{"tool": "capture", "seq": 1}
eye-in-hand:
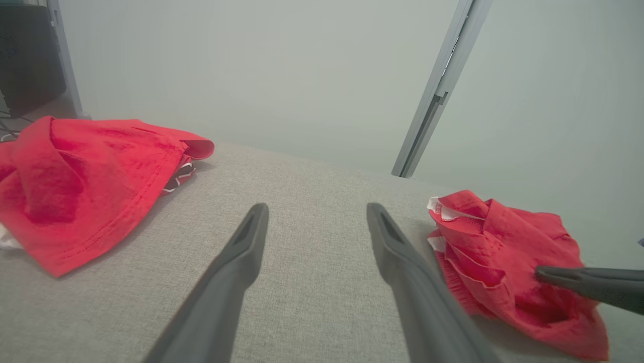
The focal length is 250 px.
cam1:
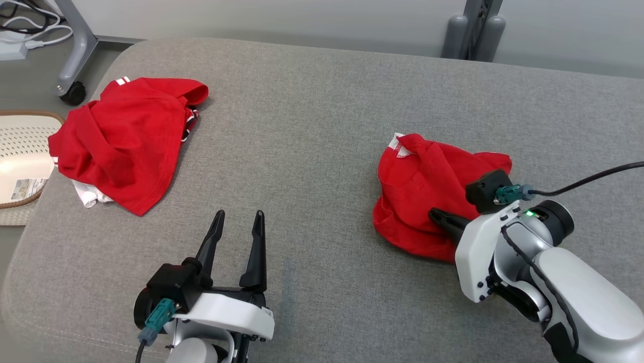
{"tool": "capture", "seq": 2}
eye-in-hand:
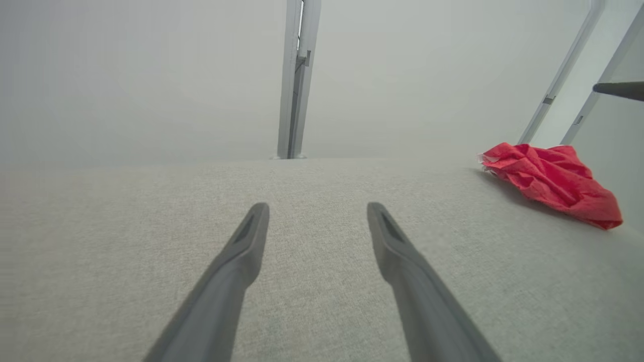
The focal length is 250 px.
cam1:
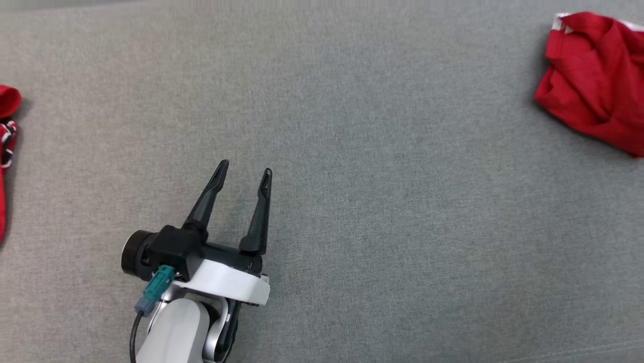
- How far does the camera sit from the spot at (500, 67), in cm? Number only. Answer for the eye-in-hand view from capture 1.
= 61.8
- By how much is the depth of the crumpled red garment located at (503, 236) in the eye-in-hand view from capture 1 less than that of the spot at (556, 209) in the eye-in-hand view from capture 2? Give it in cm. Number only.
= 9.7
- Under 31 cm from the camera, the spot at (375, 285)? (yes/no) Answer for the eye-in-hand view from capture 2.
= yes
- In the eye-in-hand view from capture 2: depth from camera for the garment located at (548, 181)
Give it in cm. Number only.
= 34.1
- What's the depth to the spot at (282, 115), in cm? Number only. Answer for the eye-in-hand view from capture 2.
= 62.8
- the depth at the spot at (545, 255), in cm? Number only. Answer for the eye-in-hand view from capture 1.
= 21.8
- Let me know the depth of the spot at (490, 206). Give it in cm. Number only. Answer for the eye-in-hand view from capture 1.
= 24.9
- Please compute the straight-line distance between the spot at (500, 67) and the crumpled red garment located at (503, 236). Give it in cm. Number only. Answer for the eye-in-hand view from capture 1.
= 58.1
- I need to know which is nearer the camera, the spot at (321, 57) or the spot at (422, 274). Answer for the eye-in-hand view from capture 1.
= spot at (422, 274)
